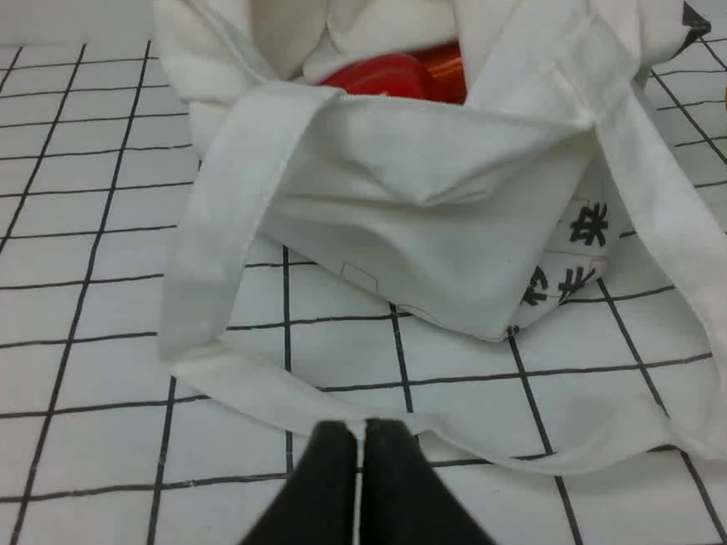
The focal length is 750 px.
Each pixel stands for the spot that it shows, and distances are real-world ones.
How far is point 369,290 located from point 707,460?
0.467 ft

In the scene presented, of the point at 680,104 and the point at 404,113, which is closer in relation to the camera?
the point at 404,113

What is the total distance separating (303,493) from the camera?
0.295ft

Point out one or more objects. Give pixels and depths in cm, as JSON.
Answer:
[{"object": "bag", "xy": [422, 189], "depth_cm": 24.6}]

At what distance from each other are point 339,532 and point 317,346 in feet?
0.76

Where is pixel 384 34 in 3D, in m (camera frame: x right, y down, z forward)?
(0.010, -0.114, 0.362)

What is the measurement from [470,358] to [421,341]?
0.02m

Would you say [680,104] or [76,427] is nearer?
[76,427]

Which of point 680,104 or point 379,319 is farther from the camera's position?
point 680,104

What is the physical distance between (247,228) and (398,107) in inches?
2.39

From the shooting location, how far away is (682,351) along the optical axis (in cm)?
31.1

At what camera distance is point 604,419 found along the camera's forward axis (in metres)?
0.29

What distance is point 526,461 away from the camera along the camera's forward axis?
26.8 cm

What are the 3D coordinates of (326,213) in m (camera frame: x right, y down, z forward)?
(-0.013, -0.021, 0.268)

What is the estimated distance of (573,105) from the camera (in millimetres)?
251

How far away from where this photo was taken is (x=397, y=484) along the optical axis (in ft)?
0.30

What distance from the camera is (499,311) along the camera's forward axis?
292mm

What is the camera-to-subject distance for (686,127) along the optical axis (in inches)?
17.55
